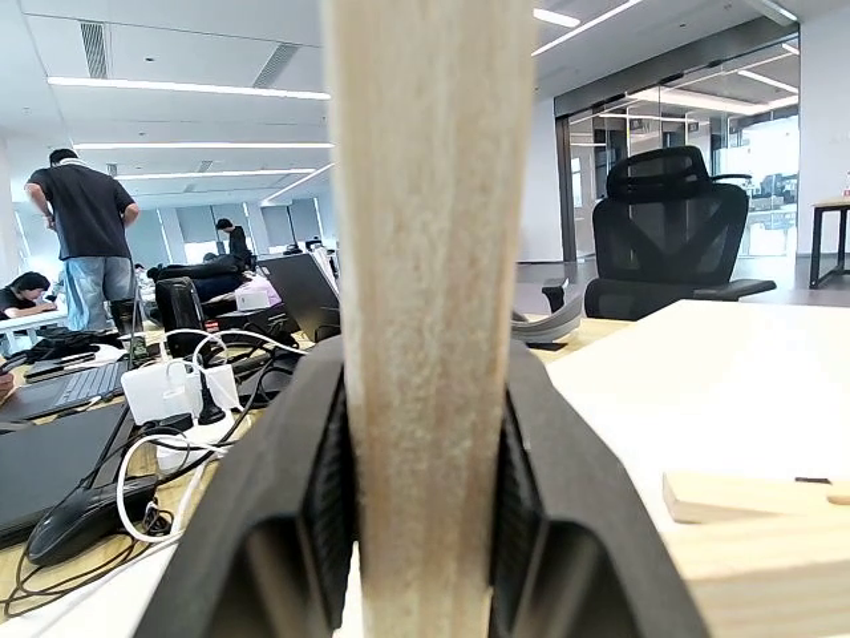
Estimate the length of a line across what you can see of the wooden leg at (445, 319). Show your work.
Physical size ~ 2.3 cm
Opposite edges: (343, 319), (508, 319)
Size in the image = 508 - 343 = 165 px
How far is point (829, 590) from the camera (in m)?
0.112
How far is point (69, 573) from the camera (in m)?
0.352
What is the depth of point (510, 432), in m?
0.062
